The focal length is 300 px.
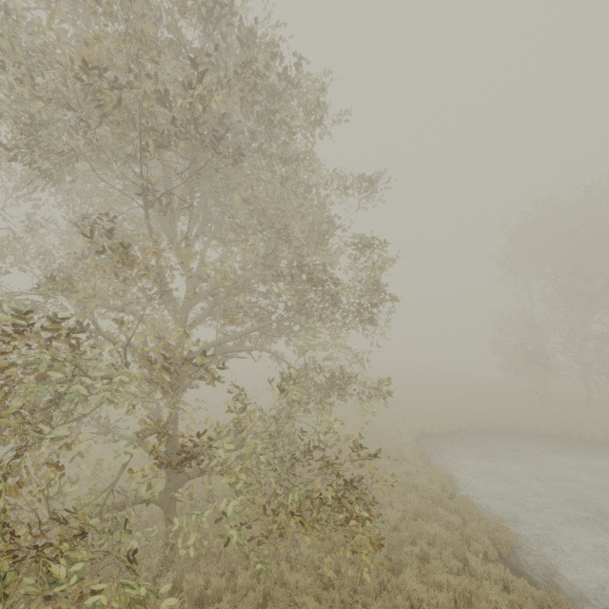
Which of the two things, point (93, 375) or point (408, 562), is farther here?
point (408, 562)

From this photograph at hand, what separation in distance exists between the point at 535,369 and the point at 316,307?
921 inches

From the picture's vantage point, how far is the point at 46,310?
7.05m

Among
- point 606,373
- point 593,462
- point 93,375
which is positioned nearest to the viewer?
point 93,375

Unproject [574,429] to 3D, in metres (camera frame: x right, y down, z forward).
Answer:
(16.93, 7.85, 19.11)

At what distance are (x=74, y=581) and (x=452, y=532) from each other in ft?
35.1

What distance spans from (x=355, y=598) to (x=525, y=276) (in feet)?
94.5

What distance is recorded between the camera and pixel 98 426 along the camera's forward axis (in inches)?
317

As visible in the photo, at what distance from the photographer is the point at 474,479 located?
44.5 feet

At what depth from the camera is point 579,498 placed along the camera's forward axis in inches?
487

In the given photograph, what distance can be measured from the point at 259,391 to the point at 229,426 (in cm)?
2094

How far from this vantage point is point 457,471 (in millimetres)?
14148

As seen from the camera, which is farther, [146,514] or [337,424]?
[146,514]

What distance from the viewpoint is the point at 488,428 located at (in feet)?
64.8

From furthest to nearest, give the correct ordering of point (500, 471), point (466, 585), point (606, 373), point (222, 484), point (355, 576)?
point (606, 373) > point (500, 471) > point (222, 484) > point (466, 585) > point (355, 576)

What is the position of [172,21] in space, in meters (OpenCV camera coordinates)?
(-2.22, -4.78, 5.14)

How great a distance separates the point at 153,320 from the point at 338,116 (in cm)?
742

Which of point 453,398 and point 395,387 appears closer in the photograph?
point 453,398

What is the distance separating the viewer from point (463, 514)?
1057cm

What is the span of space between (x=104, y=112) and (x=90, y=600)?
577 centimetres

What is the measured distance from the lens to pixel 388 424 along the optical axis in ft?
61.7

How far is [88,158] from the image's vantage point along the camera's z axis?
233 inches
